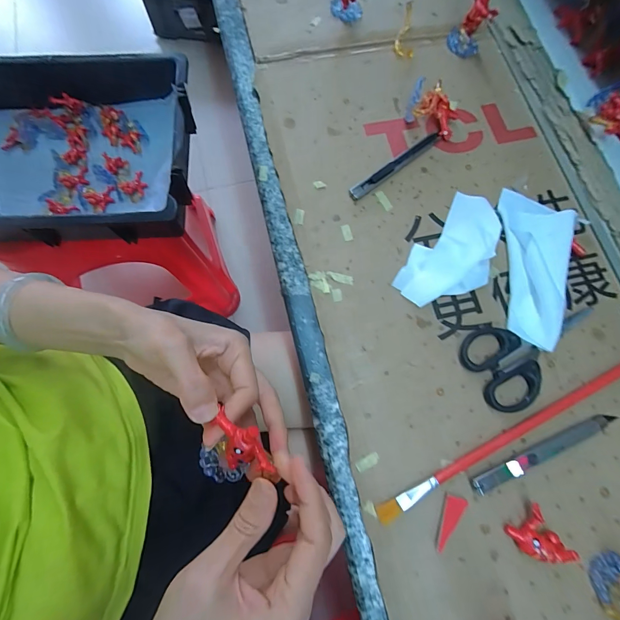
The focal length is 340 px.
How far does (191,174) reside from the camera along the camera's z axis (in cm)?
120.5

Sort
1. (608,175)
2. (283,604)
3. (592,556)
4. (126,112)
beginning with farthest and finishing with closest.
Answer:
(126,112), (608,175), (592,556), (283,604)

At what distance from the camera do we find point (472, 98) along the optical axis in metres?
0.35

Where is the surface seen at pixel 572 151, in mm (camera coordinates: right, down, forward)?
(254, -154, 323)

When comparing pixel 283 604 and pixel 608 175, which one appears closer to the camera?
pixel 283 604

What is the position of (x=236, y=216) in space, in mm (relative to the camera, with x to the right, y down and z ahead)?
(-276, -352, 1265)

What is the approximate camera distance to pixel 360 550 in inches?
9.74

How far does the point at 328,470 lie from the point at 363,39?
43.7 cm

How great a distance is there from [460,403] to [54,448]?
0.32 m

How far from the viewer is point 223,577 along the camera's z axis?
174 millimetres

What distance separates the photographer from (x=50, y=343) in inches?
10.69

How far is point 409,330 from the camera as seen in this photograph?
28.4 centimetres

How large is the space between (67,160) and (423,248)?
0.65 metres

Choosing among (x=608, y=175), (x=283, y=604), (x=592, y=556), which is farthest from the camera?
(x=608, y=175)

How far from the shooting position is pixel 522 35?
14.35 inches

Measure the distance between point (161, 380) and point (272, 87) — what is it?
1.020 feet

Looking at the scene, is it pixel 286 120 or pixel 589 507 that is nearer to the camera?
pixel 589 507

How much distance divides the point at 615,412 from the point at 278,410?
0.28m

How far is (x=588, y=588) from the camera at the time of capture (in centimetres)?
23.9

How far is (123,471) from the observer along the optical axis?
296 millimetres

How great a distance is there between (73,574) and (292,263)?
0.29 metres

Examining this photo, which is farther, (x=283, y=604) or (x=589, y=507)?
(x=589, y=507)

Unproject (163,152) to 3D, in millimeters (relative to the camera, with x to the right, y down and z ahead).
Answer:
(-274, -296, 631)
